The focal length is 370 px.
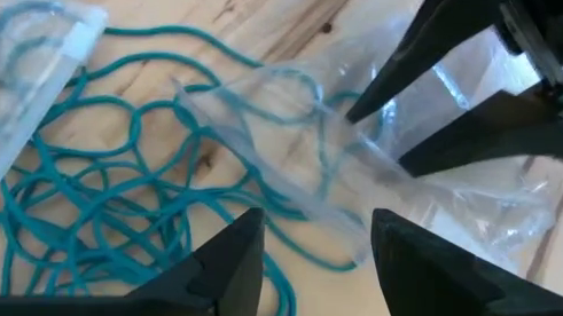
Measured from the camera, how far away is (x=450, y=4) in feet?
0.469

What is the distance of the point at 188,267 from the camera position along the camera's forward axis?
0.221 ft

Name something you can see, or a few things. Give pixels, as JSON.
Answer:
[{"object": "teal rubber bands", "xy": [120, 196]}, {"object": "clear bag", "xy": [282, 167]}]

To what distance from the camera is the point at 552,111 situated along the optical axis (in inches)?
5.98

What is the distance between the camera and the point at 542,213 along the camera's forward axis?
222mm

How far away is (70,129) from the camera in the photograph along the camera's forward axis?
0.475ft

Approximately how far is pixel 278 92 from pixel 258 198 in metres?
0.055

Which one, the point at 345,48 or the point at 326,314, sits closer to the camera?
the point at 326,314

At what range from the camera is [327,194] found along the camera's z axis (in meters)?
0.177

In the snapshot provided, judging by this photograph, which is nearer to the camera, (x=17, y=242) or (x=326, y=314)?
(x=17, y=242)

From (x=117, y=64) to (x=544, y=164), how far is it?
9.93 inches

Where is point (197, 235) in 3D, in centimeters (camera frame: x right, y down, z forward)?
(-3.4, 3.1, 15.0)

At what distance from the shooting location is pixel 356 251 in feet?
0.569

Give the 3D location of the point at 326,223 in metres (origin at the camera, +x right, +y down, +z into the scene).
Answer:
(0.020, 0.030, 0.172)

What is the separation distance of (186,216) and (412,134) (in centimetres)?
12.9

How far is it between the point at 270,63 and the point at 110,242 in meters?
0.111

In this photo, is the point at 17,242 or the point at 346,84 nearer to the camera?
the point at 17,242

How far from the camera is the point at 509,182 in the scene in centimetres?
22.0
